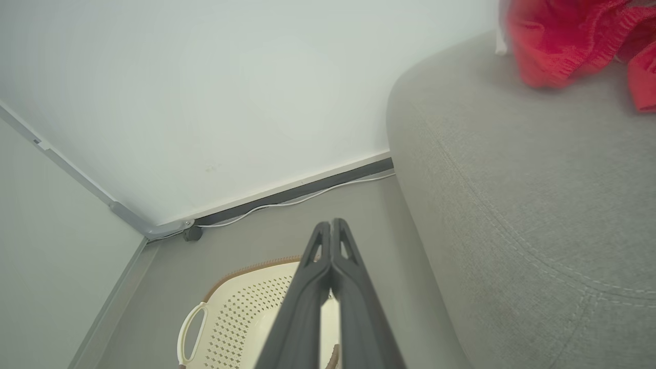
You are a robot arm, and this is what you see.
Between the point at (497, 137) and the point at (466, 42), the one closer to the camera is the point at (497, 137).
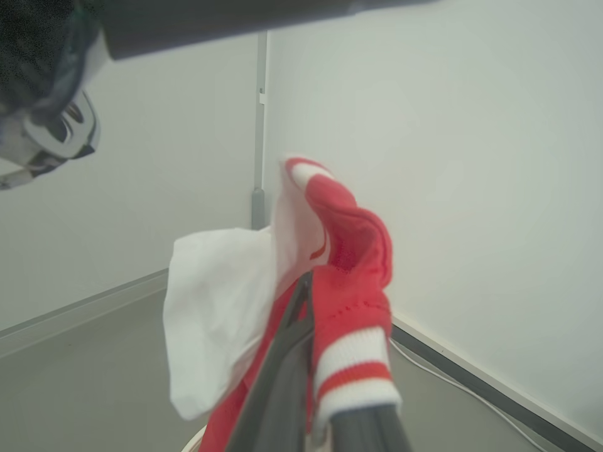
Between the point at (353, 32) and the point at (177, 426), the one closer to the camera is the point at (177, 426).
